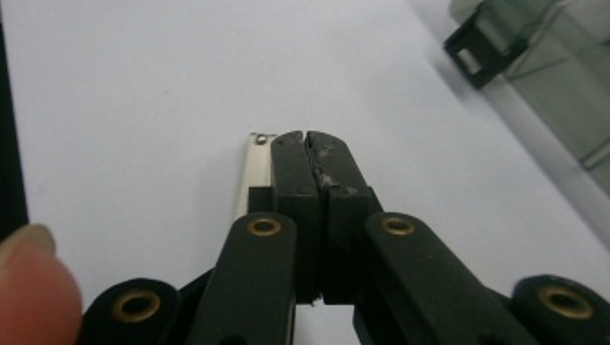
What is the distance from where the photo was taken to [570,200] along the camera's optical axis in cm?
15.6

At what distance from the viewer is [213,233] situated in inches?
5.89

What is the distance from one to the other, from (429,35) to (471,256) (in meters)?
0.11

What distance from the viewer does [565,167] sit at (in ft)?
0.53

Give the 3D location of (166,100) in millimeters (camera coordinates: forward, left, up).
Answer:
(177, 64, 33)

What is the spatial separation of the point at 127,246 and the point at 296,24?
5.16 inches

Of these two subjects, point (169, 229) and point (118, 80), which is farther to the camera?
point (118, 80)

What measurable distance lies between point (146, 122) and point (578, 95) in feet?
0.56

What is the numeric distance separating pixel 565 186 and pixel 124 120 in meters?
0.18

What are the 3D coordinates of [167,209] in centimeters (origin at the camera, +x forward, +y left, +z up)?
(15.4, 5.5, -1.5)

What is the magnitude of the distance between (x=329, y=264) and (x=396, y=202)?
0.259ft

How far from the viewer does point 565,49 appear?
5.65 inches

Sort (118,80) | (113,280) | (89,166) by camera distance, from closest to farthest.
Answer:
(113,280)
(89,166)
(118,80)

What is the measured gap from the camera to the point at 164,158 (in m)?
0.16

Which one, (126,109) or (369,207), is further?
(126,109)

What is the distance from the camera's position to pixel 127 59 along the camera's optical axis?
188 mm

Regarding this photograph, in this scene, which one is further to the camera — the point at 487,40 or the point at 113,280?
the point at 487,40

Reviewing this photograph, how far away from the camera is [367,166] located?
0.16 m

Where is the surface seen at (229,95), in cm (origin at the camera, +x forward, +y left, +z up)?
(17.8, 3.5, 3.5)

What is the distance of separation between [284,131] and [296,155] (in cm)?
7.2

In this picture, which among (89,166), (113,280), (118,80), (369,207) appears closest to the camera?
(369,207)

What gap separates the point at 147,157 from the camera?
0.16 m

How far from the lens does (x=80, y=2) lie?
0.21 m
